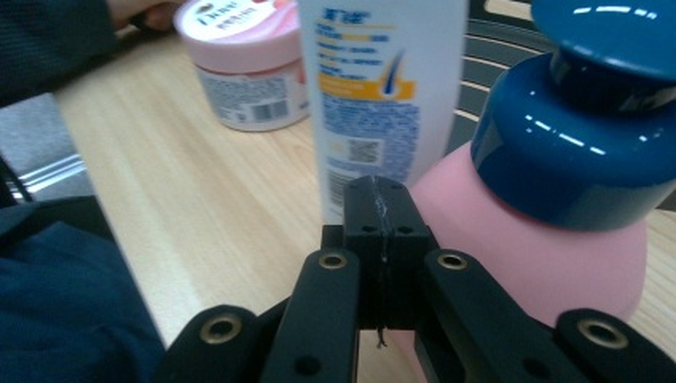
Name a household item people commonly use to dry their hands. A towel
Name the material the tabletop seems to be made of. Wood or wood-look laminate
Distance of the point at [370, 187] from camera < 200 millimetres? Yes.
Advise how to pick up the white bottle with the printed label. Grip its sides gently and keep it upright.
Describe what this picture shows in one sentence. A black gripper is over a light wood-grain table holding a pink tub, a white bottle with a printed label and a pink container with a glossy blue top, with a person partly visible at the left.
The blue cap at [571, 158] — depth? About 67 millimetres.
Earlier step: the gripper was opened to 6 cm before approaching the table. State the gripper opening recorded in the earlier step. 6 cm
